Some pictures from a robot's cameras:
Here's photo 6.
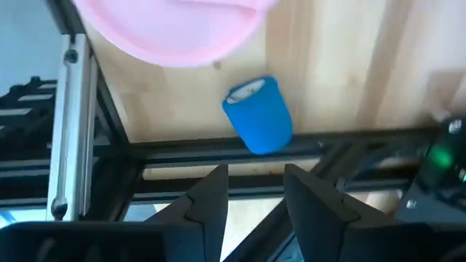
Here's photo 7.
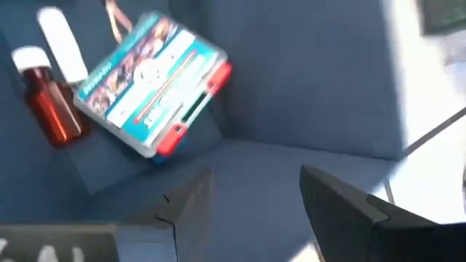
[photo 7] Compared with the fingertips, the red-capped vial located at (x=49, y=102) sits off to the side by 20.5 centimeters to the left.
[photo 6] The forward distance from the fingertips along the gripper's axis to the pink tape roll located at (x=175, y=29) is 2.2 centimeters.
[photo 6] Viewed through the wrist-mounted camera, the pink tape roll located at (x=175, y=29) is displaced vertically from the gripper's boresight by 6.2 centimeters up.
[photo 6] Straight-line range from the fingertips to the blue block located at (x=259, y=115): 9.2 centimeters.
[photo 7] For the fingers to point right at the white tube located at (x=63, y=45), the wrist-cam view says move up.
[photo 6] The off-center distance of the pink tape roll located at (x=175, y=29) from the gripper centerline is 3.8 centimeters to the left.
